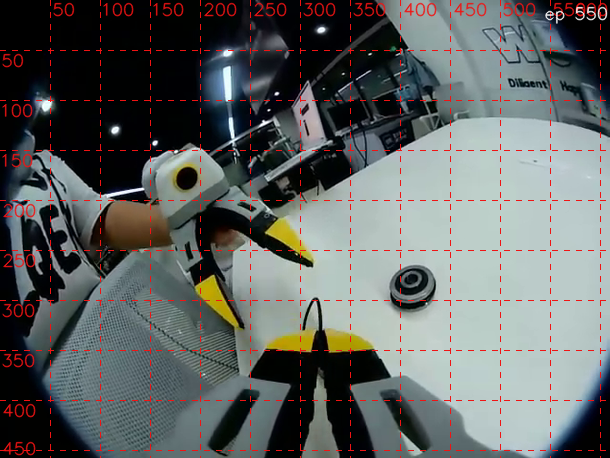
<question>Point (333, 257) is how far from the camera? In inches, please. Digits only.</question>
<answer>11.2</answer>
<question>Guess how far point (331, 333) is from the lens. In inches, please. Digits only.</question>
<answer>3.9</answer>
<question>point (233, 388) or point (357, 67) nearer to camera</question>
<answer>point (233, 388)</answer>
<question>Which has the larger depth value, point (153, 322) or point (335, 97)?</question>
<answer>point (335, 97)</answer>
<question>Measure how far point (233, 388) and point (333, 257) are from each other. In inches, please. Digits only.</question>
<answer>9.6</answer>
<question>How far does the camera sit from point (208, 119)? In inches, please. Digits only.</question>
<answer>131.8</answer>
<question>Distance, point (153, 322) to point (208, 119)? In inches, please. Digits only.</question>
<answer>179.6</answer>
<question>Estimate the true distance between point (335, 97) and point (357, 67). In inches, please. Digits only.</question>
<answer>41.6</answer>
